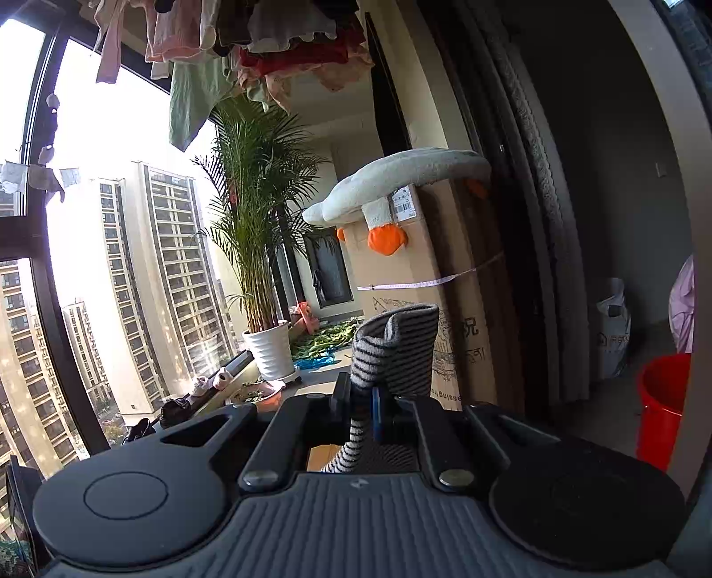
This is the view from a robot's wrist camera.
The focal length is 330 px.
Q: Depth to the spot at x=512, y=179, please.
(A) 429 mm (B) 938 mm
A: B
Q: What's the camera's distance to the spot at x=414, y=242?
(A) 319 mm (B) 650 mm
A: B
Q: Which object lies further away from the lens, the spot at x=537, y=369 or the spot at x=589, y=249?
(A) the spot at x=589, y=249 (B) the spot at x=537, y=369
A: A
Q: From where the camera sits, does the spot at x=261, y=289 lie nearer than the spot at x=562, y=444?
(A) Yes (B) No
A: B
